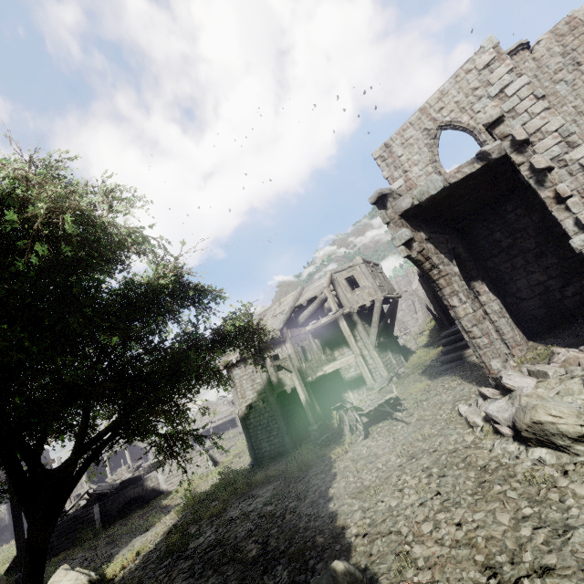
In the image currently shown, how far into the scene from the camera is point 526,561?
3.62 meters

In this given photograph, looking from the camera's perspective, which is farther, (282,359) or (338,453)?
(282,359)

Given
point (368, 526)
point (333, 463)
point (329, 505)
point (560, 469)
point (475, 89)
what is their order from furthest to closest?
1. point (475, 89)
2. point (333, 463)
3. point (329, 505)
4. point (368, 526)
5. point (560, 469)

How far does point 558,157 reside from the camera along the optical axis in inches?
407

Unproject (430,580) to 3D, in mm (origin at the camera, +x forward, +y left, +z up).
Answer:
(4020, -1903, -3976)

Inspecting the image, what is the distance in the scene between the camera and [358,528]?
5883 mm

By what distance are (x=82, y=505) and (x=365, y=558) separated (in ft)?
100

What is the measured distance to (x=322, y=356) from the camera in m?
18.6

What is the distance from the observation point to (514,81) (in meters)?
11.0

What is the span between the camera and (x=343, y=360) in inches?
679

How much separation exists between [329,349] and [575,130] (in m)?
15.3

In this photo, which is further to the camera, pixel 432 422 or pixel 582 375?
pixel 432 422

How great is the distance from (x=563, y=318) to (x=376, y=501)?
32.2 feet

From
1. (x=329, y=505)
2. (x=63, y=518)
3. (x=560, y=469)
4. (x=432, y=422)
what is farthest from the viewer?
(x=63, y=518)

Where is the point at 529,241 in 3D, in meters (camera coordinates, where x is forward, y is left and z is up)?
(11.14, -9.07, 1.93)

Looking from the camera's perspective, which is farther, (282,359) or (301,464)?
(282,359)

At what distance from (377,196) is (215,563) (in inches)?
435

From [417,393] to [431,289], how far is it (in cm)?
1389

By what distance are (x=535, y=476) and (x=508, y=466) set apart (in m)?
0.62

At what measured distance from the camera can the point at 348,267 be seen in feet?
64.7

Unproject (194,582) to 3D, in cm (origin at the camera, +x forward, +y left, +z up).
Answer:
(729, 242, -725)

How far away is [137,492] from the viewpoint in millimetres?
22547

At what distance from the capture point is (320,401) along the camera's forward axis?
19.9 metres
